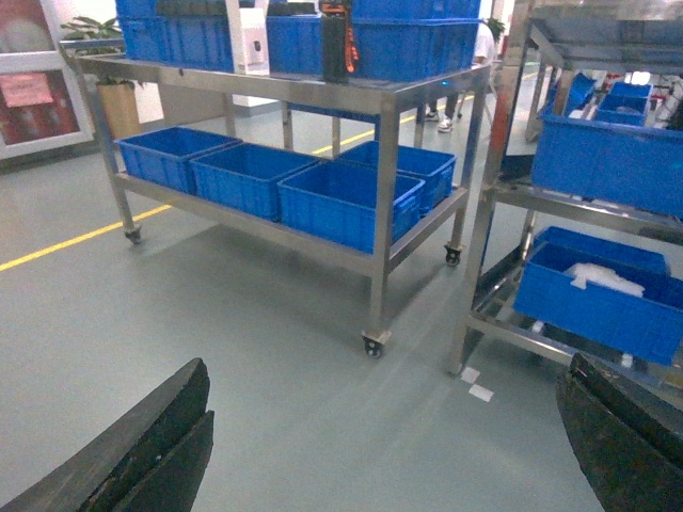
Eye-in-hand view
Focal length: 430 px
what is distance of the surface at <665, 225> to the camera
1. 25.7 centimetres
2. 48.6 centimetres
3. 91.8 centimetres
3
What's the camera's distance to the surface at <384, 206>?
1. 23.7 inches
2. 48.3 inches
2
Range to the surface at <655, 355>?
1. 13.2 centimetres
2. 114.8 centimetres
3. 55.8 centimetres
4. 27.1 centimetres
2
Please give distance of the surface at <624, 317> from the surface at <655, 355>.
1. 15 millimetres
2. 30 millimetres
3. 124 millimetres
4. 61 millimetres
3
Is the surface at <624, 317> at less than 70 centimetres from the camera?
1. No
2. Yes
1
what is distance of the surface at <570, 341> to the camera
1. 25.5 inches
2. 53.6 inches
2
